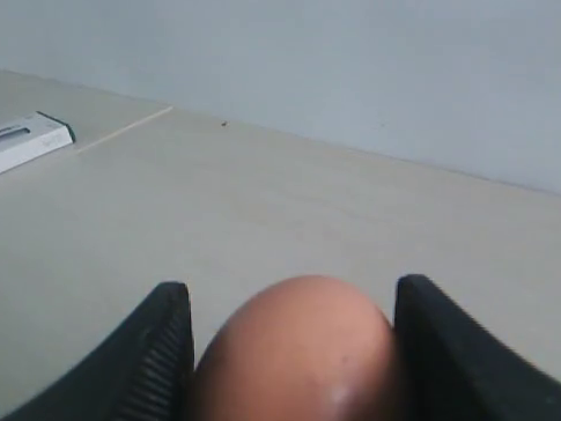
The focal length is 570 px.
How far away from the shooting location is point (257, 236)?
469 millimetres

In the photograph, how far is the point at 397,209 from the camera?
1.527 ft

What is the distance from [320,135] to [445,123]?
152 mm

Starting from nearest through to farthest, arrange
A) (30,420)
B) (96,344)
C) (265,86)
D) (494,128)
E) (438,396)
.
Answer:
(30,420) < (438,396) < (96,344) < (494,128) < (265,86)

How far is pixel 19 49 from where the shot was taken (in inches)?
40.51

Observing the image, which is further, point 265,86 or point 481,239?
point 265,86

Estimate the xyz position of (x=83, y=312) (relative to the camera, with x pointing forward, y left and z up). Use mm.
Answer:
(428, 144, -74)

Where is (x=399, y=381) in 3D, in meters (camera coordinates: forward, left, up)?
(0.102, -0.021, -0.029)

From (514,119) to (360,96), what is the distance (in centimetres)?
14.7

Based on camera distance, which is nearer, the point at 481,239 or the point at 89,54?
the point at 481,239

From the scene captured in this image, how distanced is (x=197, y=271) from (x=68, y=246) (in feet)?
0.463

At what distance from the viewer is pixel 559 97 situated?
0.408 metres

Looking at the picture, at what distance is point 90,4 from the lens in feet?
2.588

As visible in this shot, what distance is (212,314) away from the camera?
0.400 meters

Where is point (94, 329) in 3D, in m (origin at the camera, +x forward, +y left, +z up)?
(0.410, 0.130, -0.082)

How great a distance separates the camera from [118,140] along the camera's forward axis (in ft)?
2.321

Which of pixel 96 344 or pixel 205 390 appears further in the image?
pixel 96 344

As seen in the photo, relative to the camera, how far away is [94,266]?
478 mm

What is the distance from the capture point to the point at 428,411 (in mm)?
101

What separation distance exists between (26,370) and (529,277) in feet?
1.089

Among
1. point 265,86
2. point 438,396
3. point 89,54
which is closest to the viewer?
point 438,396

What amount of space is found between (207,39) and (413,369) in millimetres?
601

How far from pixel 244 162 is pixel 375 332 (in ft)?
1.629
